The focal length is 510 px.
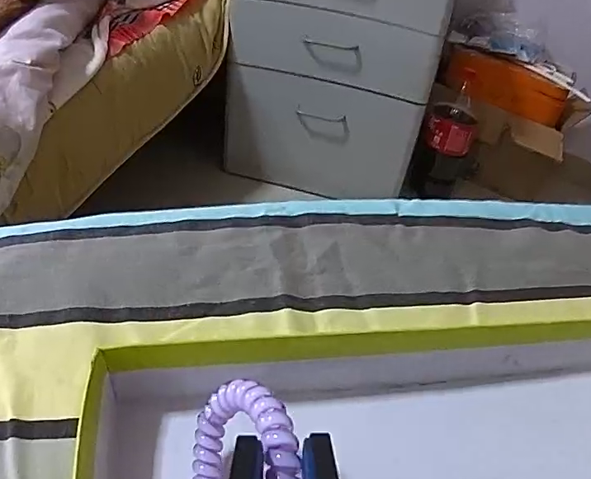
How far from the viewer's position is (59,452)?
0.500 ft

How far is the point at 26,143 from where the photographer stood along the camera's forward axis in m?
0.48

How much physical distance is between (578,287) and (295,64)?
77.1cm

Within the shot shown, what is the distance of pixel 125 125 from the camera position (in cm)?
72.3

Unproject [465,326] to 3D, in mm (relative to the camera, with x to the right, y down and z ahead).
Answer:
(64, 31, 180)

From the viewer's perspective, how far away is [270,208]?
261mm

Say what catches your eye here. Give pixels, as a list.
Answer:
- purple coil hair tie [279,448]

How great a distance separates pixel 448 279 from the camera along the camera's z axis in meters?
0.24

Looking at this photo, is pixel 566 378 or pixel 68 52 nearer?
pixel 566 378

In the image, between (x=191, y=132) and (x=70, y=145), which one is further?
(x=191, y=132)

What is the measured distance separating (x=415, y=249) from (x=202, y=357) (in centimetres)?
13.4

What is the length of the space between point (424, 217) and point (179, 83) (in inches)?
26.30

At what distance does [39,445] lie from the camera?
153mm

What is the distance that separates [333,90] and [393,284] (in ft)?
2.51

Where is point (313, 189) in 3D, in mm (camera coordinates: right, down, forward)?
(38, -109, 1097)

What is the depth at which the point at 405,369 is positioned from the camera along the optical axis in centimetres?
18.4

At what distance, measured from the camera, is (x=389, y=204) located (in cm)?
27.5

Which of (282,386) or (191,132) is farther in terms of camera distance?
(191,132)
